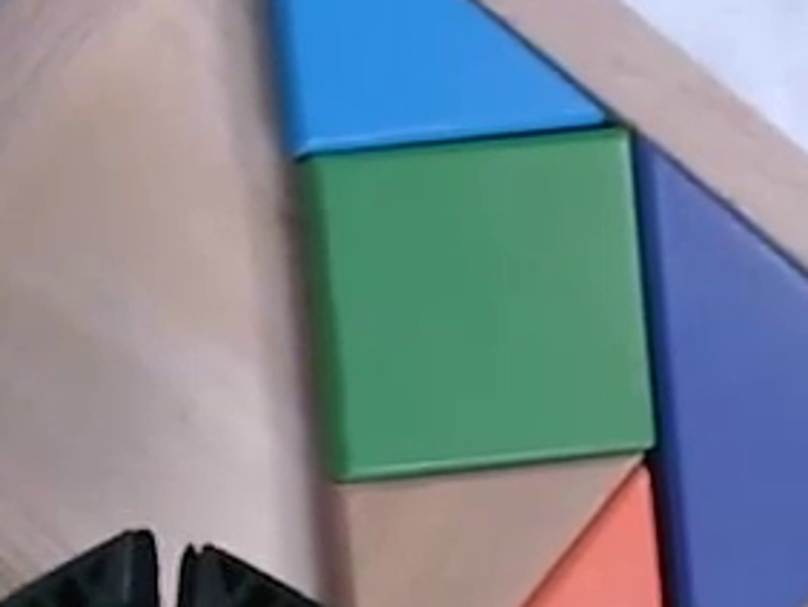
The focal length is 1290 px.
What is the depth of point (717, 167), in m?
0.14
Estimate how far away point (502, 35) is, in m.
0.14
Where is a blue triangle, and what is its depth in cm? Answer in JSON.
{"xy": [800, 419], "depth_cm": 14.2}
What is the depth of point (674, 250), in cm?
14.1
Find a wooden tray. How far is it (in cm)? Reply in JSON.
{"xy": [30, 350], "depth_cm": 14.4}
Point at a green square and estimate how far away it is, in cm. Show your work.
Position in the image: (474, 264)
Edges: (316, 320), (641, 289)
Size in the image = √((641 - 316)² + (320 - 289)²) = 326 px
Real size ≈ 3.5 cm
Depth = focal length × real size / size in the image = 1290 × 3.5 / 326 = 13.8 cm
